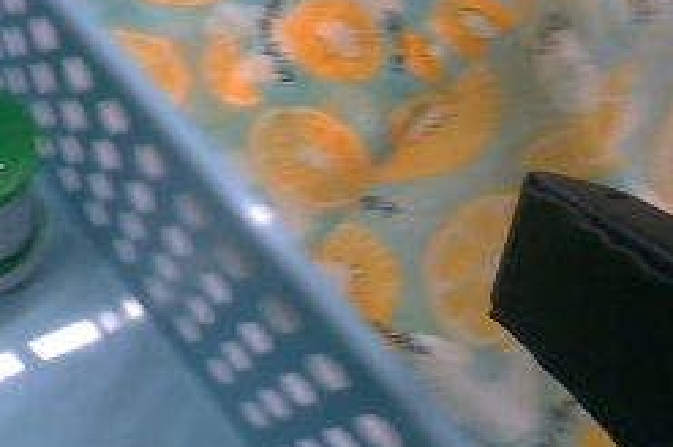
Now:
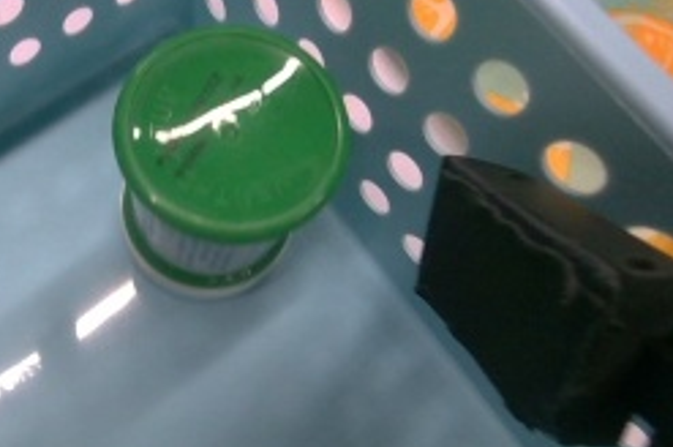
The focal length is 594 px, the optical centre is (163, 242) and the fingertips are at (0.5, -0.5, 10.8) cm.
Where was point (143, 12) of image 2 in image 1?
out of view
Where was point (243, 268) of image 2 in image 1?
[12, 254]
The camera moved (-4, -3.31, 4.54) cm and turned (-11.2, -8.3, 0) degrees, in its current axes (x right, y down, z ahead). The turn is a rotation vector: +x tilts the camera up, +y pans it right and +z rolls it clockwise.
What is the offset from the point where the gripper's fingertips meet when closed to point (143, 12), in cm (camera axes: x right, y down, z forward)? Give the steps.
In image 1: out of view, so can't triangulate
Estimated depth ≈ 15.1 cm
Right of the camera = (x - centre x) * depth / focal length = (143 - 163) * 15.1 / 594 = -0.5 cm
Down from the camera = (y - centre y) * depth / focal length = (12 - 242) * 15.1 / 594 = -5.8 cm
Offset = (right, down, depth) - fingertips = (-0.5, -5.8, 15.1) - (0.5, -0.5, 10.8) = (-1.0, -5.3, 4.3) cm
If I closed now, would that point be between the fingertips? no
